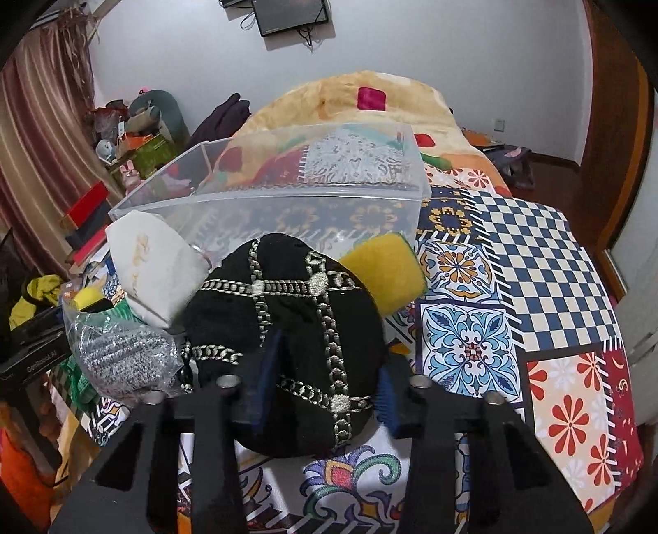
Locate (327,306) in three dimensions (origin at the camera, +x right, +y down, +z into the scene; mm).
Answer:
(2, 13, 97)

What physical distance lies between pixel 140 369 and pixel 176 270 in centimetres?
6.8

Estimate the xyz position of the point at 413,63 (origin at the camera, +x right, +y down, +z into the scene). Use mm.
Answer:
(534, -1215, 1027)

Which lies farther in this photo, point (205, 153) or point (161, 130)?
point (161, 130)

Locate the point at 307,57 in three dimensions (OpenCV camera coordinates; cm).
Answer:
(-8.5, -125.8, 109.0)

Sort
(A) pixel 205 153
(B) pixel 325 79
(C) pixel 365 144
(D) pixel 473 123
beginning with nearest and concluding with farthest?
(C) pixel 365 144
(A) pixel 205 153
(B) pixel 325 79
(D) pixel 473 123

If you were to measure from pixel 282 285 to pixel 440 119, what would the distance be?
0.755 meters

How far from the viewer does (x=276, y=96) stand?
1.306 metres

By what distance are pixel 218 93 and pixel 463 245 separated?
5.851ft

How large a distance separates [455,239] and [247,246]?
163 mm

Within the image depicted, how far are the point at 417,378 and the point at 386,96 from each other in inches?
31.05

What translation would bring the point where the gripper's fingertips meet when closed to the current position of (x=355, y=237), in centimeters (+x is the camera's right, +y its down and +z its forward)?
(1.7, -5.6, 0.8)

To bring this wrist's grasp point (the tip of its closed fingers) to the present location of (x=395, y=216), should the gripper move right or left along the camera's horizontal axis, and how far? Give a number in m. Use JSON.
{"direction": "right", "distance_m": 0.035}

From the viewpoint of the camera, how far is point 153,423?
0.051 meters

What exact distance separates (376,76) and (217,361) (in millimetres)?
863

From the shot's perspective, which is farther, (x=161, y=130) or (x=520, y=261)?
(x=161, y=130)

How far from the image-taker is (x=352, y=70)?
113.1 cm

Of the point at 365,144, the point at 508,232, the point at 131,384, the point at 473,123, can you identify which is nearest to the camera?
the point at 131,384

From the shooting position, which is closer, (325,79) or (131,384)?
(131,384)

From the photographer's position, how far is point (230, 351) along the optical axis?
0.100 m

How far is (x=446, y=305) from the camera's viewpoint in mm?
146

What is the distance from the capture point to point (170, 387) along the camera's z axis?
0.323ft

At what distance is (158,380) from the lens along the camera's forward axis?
0.097 meters

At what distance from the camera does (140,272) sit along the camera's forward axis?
5.12 inches

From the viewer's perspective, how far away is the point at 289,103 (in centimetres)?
67.2

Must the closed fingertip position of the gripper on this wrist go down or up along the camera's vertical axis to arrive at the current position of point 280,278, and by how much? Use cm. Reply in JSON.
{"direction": "up", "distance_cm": 3.4}

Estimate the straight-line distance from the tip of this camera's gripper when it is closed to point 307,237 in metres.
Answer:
0.060
